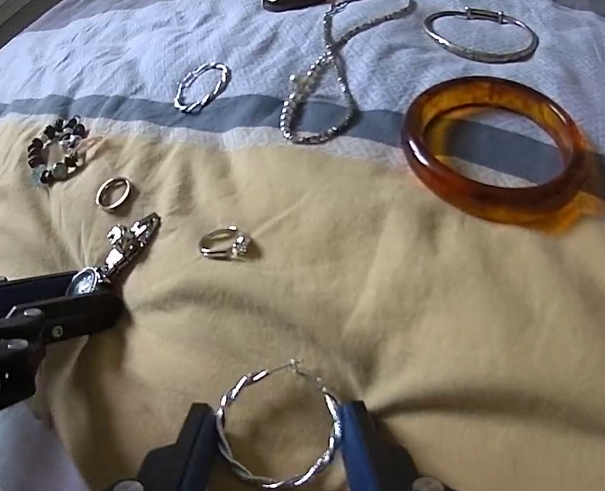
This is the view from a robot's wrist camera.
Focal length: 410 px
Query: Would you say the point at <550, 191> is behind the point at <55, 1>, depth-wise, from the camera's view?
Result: no
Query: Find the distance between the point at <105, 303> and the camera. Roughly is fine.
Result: 15 cm
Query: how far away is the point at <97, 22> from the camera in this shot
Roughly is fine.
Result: 42 cm
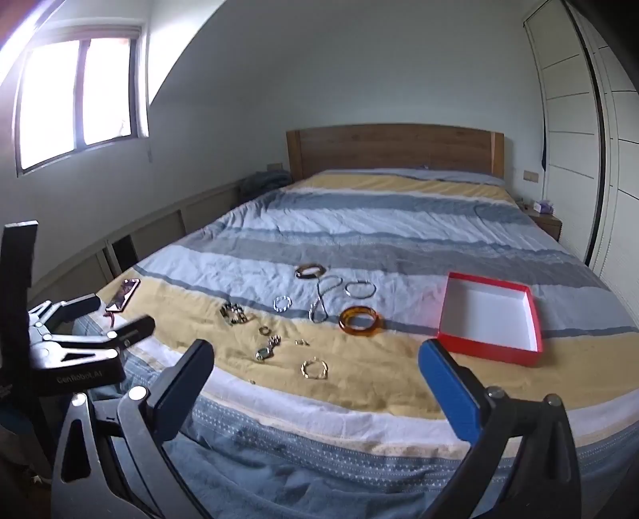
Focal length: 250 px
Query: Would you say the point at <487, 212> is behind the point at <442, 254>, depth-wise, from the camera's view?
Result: yes
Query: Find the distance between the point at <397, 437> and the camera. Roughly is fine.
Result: 24 cm
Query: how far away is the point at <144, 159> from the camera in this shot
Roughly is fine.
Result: 116 cm
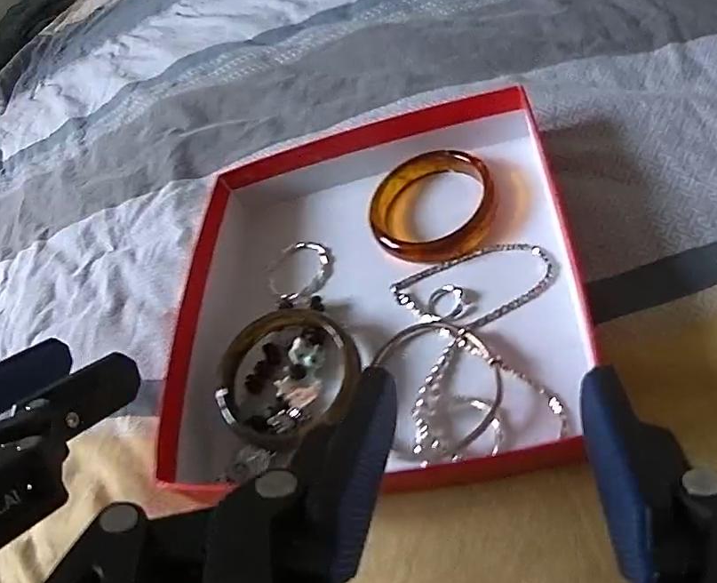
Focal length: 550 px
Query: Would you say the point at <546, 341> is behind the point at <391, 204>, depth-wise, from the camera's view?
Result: no
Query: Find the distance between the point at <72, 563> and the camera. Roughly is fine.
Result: 7 cm
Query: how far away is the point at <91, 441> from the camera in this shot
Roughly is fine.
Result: 30 cm
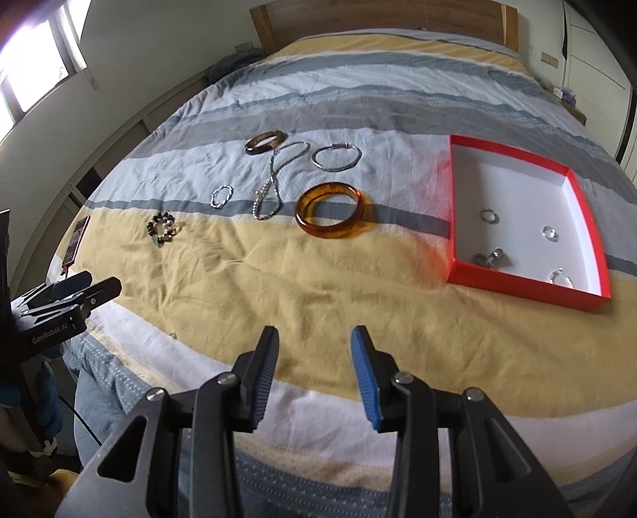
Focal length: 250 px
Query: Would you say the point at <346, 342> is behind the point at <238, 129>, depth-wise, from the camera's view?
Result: no
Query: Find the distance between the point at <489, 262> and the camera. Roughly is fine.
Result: 19 cm
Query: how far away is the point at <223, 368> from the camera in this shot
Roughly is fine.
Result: 19 cm
